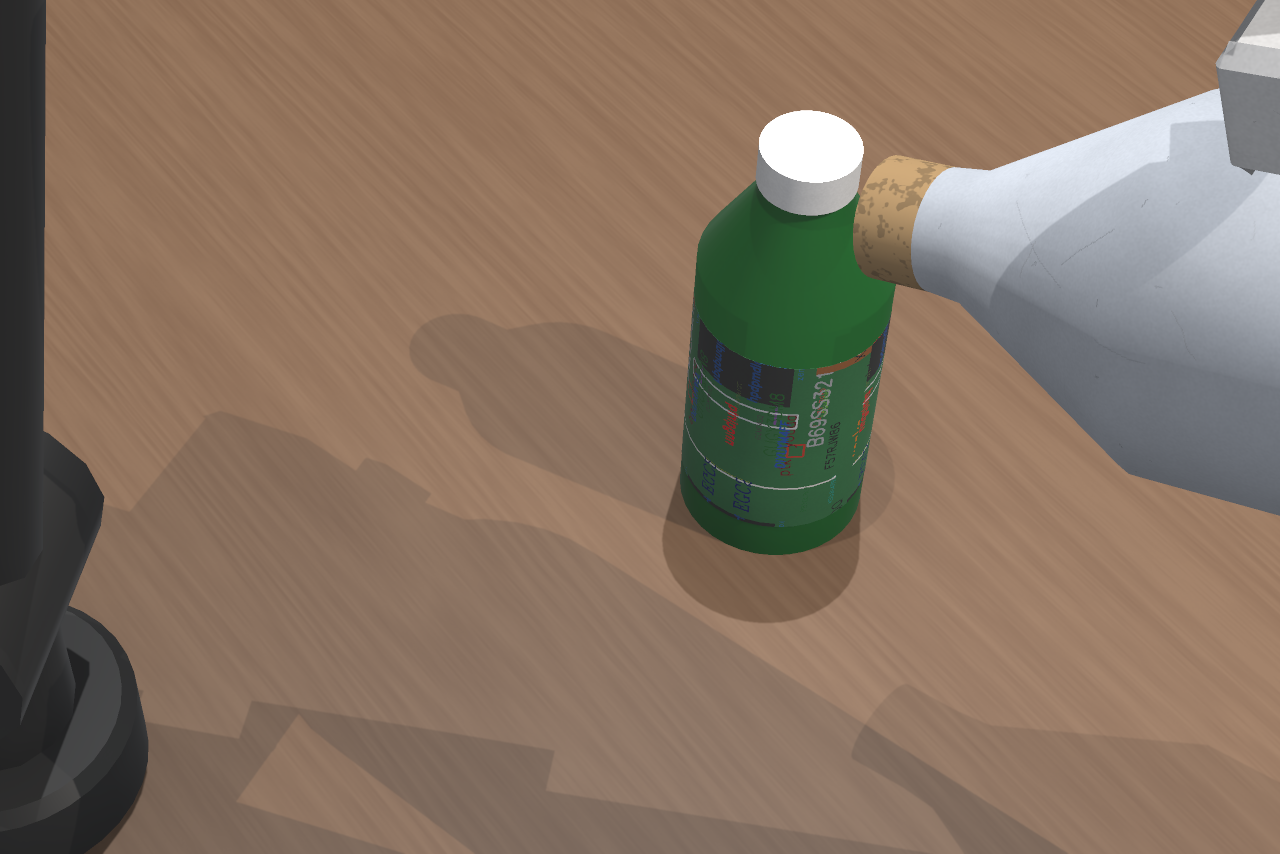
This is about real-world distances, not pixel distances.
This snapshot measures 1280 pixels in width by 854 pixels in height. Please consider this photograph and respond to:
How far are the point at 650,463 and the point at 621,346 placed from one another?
0.176ft

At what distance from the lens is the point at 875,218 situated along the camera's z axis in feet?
1.826

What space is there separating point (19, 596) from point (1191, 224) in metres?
0.317

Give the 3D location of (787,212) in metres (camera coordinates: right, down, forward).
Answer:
(0.042, -0.062, 0.687)

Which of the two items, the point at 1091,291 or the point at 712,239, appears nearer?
the point at 1091,291

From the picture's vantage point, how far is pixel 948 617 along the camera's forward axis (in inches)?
30.16

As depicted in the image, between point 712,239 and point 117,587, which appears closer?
point 712,239

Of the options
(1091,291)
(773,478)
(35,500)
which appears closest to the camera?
(1091,291)

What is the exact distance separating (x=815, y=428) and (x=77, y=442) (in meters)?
0.252

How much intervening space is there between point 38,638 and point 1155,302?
0.309 m

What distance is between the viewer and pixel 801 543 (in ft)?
2.550

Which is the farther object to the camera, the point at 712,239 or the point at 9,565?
the point at 712,239

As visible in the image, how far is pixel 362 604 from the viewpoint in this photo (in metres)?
0.761

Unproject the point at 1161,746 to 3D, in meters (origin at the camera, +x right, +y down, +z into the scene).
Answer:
(0.161, 0.099, 0.737)

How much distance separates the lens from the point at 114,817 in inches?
27.49

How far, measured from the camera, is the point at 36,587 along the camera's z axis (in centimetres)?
62.7

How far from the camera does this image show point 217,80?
0.919 meters

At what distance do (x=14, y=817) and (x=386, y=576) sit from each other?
15.0 cm

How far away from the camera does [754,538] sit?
2.540ft

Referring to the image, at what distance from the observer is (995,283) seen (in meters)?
0.529

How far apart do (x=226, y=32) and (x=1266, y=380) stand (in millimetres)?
563

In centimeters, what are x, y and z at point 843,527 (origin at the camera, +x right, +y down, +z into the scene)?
(6.7, 3.3, 78.7)

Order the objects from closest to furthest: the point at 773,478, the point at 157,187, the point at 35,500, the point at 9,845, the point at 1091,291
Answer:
the point at 1091,291
the point at 35,500
the point at 9,845
the point at 773,478
the point at 157,187
